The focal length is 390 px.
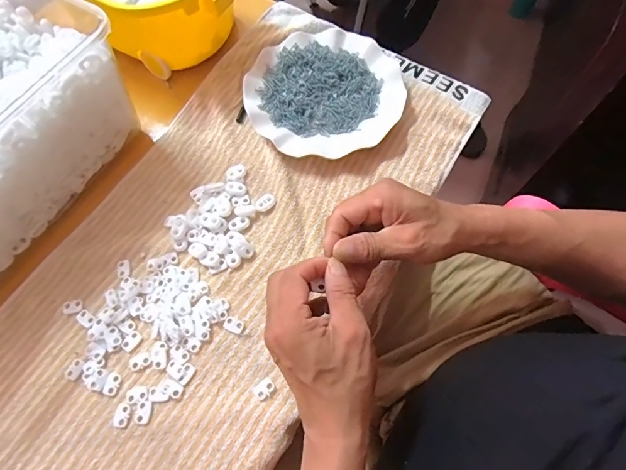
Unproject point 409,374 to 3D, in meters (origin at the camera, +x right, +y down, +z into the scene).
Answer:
(0.099, 0.143, 0.398)

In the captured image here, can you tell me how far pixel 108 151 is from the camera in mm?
426

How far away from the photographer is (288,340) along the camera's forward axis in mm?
268

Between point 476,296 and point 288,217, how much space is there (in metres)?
0.22

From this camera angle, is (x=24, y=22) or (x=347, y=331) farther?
(x=24, y=22)

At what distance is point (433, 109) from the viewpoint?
464mm

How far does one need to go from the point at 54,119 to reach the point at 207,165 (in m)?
0.15

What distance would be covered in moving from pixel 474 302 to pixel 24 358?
45.3 centimetres

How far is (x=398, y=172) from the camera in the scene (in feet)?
1.41

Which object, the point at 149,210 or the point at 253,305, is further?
the point at 149,210

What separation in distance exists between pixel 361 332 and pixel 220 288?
0.17 meters

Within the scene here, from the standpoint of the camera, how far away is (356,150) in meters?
0.42

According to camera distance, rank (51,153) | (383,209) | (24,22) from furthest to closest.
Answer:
(24,22) > (51,153) > (383,209)

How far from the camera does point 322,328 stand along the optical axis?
0.905ft

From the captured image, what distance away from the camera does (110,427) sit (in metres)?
0.34

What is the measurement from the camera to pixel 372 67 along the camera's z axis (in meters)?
0.47

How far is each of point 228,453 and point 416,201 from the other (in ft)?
0.86

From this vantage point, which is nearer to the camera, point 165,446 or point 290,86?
point 165,446

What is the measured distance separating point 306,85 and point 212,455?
39.6 cm

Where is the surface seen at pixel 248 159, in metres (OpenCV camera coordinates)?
(-0.073, -0.086, 0.442)

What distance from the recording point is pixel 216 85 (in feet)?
1.58

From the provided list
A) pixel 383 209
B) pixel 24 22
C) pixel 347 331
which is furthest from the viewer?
pixel 24 22

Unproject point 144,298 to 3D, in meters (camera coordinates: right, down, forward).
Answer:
(-0.163, 0.062, 0.376)
